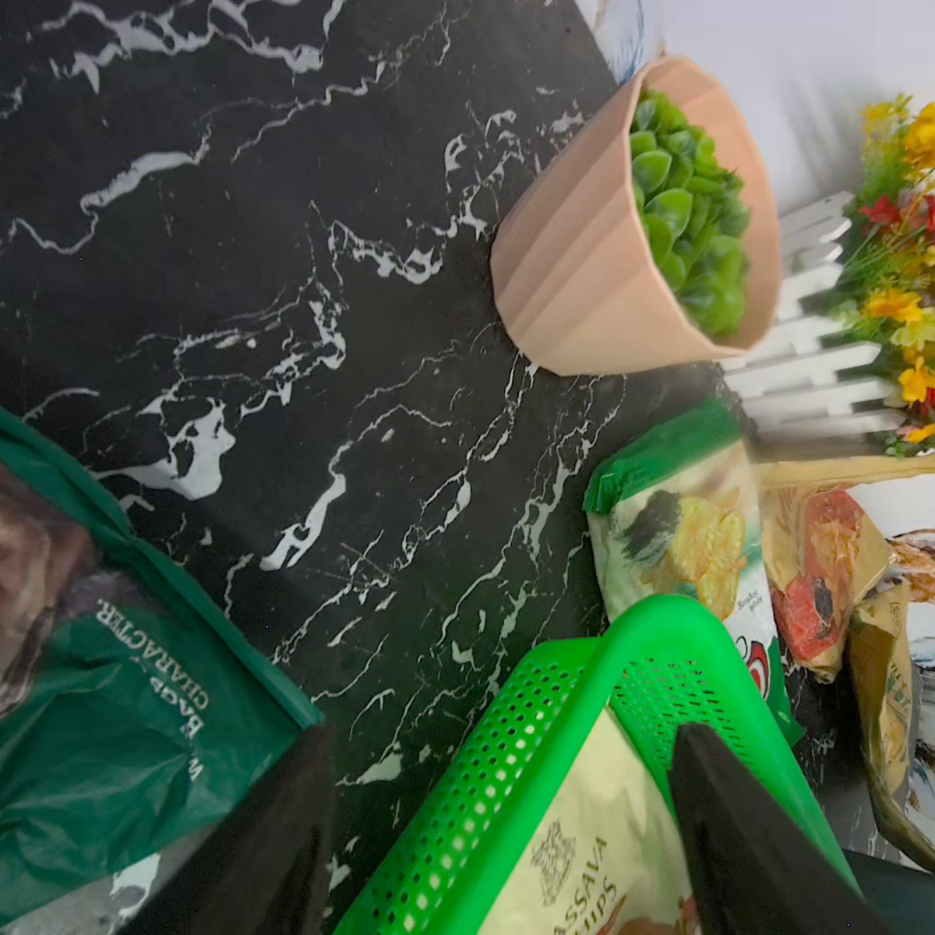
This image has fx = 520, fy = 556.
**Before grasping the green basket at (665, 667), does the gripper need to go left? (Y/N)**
N.

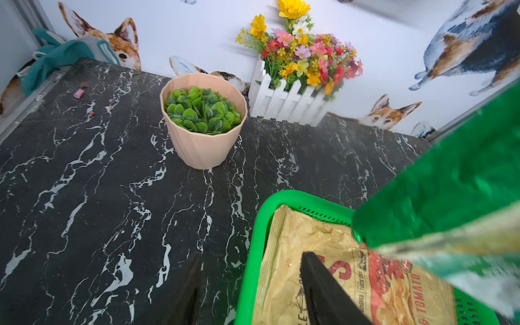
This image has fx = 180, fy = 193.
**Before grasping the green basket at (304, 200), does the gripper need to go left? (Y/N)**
N.

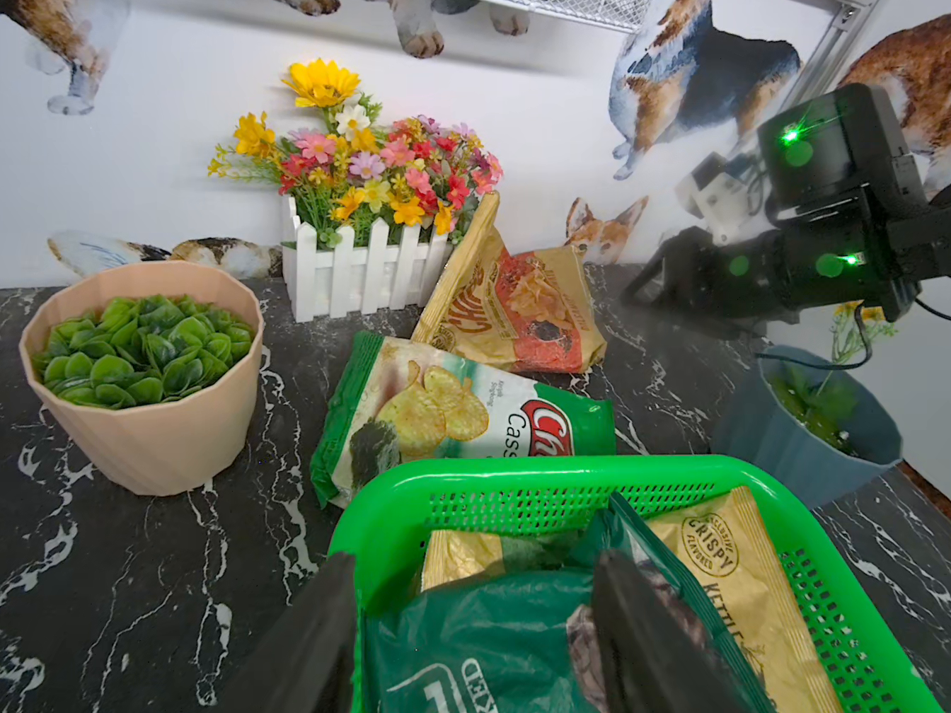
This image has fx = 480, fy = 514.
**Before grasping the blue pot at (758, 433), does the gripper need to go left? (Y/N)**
N.

